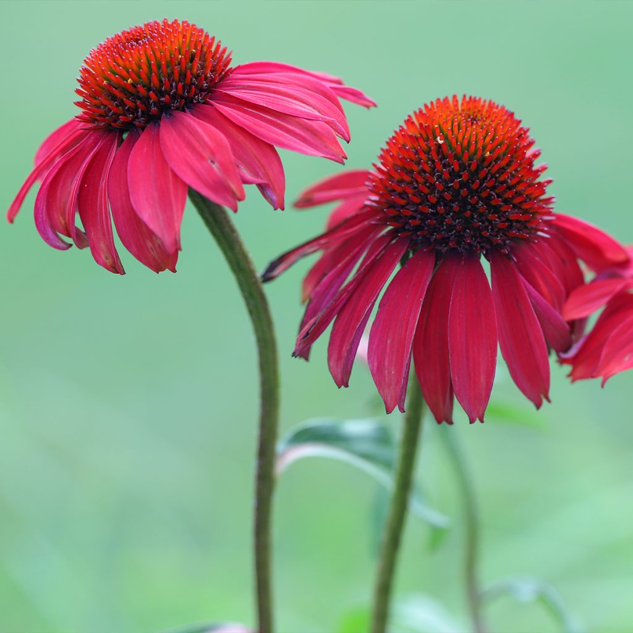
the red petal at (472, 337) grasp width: 0.9 centimeters
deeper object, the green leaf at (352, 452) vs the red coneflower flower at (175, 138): The green leaf
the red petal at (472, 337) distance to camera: 22.6 centimeters
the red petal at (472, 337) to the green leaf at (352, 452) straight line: 6.8 centimeters
